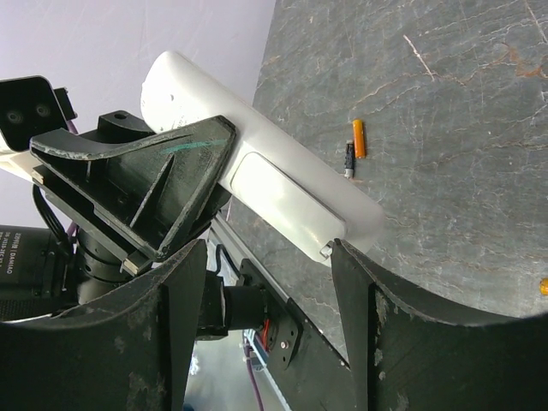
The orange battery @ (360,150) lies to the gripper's right.
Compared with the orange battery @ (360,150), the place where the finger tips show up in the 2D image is lower.
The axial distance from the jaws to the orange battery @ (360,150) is 192 millimetres.
